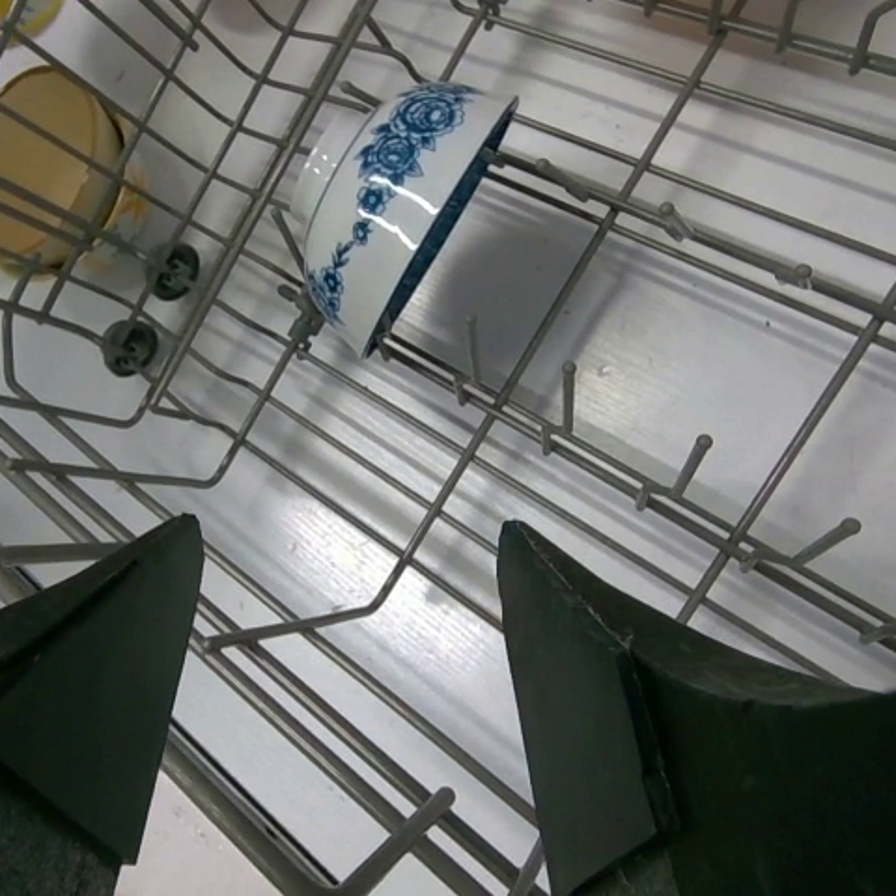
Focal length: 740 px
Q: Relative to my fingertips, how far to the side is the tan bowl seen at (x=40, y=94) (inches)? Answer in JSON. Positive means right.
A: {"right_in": -7.4}
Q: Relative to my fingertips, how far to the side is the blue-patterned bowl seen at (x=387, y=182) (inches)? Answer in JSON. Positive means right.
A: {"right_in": 0.4}
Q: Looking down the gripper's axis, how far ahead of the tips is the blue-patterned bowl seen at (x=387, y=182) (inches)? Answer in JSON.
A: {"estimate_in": 5.8}
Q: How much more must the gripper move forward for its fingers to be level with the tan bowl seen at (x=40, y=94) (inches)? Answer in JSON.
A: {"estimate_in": 13.3}
